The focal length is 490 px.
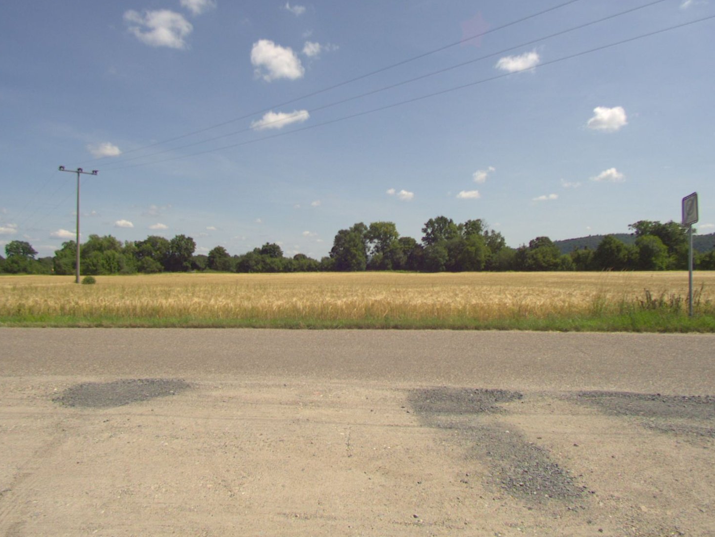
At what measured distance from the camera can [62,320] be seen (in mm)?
11820

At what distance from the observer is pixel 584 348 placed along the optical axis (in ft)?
26.7

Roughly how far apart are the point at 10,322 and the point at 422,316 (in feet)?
33.7

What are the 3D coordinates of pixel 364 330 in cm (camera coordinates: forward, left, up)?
(1044, -14, -128)

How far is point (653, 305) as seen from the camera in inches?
455

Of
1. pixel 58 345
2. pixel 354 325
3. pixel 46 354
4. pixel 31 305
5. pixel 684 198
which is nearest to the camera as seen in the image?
pixel 46 354

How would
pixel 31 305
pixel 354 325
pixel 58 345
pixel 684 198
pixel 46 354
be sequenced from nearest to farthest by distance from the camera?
pixel 46 354, pixel 58 345, pixel 354 325, pixel 684 198, pixel 31 305

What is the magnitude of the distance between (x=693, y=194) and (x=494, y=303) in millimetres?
4853

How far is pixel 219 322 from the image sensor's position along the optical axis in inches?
442

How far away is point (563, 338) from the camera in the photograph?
9135 millimetres

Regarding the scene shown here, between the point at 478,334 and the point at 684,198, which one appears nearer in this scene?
the point at 478,334

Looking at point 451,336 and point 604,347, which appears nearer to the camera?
point 604,347

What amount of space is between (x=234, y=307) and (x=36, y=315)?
529 cm

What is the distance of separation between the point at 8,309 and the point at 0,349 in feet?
21.7

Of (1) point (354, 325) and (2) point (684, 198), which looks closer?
(1) point (354, 325)

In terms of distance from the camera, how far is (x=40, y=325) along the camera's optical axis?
1164 centimetres

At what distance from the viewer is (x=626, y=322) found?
10.4 meters

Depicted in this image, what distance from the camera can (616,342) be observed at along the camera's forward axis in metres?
8.65

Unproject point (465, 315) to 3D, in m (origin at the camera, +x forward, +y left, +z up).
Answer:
(12.61, -2.73, -1.15)

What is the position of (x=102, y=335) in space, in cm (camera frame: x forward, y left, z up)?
(980, 522, -134)

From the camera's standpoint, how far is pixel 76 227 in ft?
171

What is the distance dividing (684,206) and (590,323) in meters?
3.82

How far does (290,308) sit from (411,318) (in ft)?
11.0
